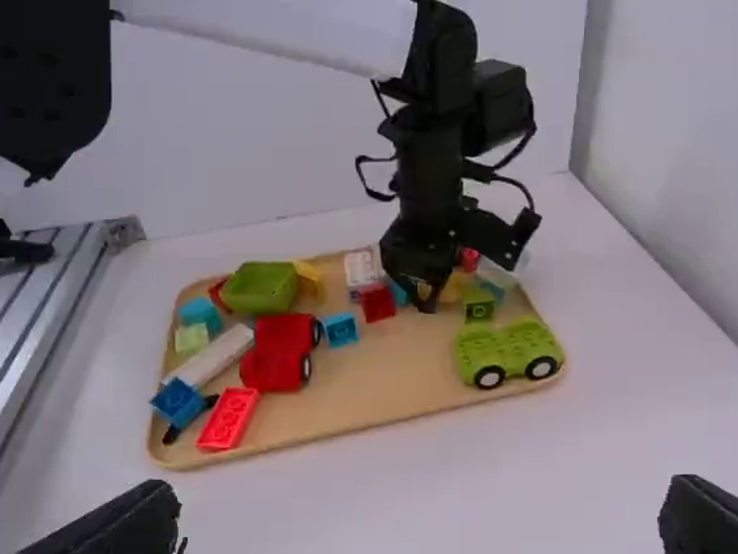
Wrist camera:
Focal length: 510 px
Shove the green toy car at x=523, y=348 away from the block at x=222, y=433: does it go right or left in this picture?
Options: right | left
right
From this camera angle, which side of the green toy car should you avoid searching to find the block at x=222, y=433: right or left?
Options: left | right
right
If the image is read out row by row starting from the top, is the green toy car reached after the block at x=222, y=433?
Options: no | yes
no
